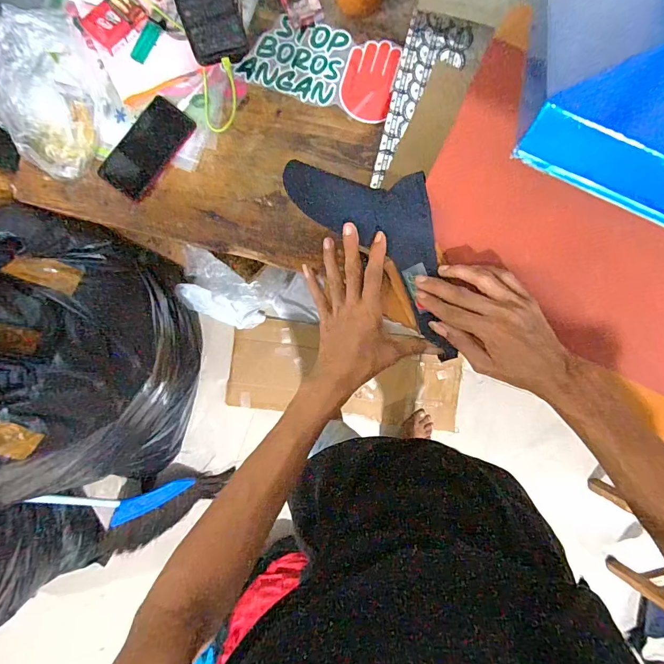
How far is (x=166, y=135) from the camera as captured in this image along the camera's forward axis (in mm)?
629

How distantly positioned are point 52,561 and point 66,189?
1144mm

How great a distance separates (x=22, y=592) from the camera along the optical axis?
44.30 inches

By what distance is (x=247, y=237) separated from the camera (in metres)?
0.620

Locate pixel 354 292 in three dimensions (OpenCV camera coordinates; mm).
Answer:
(26, -44, 434)

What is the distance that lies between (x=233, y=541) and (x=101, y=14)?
0.760 metres

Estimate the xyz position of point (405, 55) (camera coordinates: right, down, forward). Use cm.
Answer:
(11.2, -41.3, 58.7)

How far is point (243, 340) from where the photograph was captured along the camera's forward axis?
1.304m

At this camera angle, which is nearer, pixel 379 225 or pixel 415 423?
pixel 379 225

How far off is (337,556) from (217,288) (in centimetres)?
93.2

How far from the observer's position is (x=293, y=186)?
1.477 ft

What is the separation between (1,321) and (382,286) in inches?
21.49

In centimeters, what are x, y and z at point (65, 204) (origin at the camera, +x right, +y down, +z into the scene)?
(-41.2, -19.8, 63.6)

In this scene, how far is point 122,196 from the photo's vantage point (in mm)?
626

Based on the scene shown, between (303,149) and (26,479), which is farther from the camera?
(26,479)

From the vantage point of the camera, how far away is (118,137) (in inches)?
24.54

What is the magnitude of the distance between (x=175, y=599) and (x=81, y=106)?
663 mm

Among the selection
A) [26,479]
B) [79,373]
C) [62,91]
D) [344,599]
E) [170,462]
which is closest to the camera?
[344,599]

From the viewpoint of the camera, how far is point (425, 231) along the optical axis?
1.404 feet

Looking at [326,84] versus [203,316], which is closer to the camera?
[326,84]

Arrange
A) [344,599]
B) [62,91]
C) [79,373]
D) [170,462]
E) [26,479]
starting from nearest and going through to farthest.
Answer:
[344,599] → [62,91] → [79,373] → [26,479] → [170,462]

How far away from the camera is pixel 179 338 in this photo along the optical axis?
3.682ft

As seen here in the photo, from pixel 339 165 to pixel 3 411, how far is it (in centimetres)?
62.3
